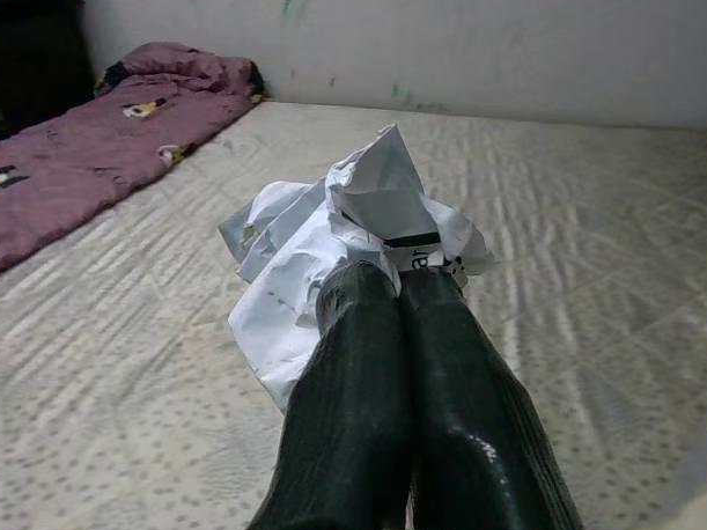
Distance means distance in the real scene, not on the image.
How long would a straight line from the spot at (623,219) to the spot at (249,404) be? 73.9 centimetres
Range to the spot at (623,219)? 85.9 centimetres
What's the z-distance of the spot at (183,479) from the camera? 43.9 centimetres
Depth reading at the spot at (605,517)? 41.5 centimetres
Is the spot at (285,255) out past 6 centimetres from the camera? yes
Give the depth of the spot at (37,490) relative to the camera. 43.1 centimetres
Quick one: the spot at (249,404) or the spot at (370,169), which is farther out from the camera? the spot at (249,404)
